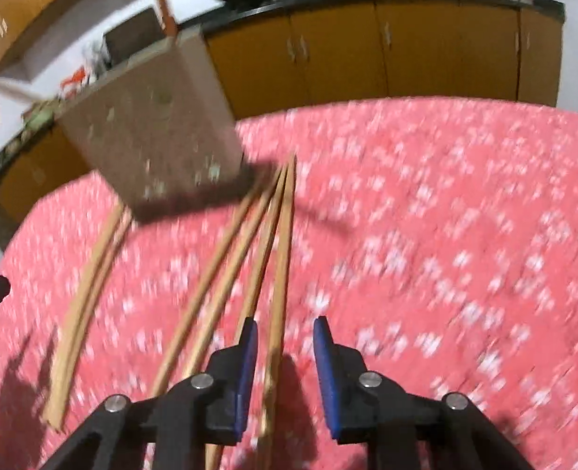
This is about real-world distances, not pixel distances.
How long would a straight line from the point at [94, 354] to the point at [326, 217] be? 20.4 cm
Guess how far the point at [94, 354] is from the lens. 16.8 cm
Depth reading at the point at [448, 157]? 22.1 cm
